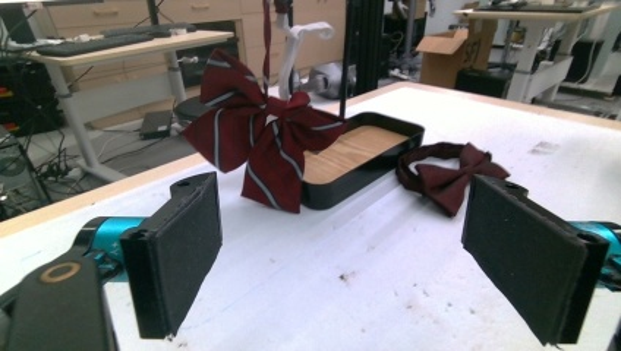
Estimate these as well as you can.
**am i right that the spot at x=473, y=19 is further from camera than the spot at x=412, y=79
Format: JSON**
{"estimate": false}

**Please identify which of the spot at x=482, y=32 and the spot at x=302, y=19 is nearest the camera. Format: JSON**
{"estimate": "spot at x=482, y=32"}

**What's the camera depth reading for the spot at x=101, y=53 (m)? Format: JSON**
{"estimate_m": 1.13}

**I'm wondering how far the spot at x=138, y=91 is from the spot at x=445, y=171. Answer in m. Format: JSON**
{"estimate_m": 1.79}

**Could you work out the distance between the spot at x=412, y=79 and the spot at x=302, y=19 (m)? Format: JSON**
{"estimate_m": 1.21}

**Could you estimate how far the spot at x=138, y=91 is from the camera (m)? Format: JSON**
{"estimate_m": 1.69}

**Can you tell how far the spot at x=445, y=171 is from the camera (m)? Format: JSON**
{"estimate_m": 0.31}

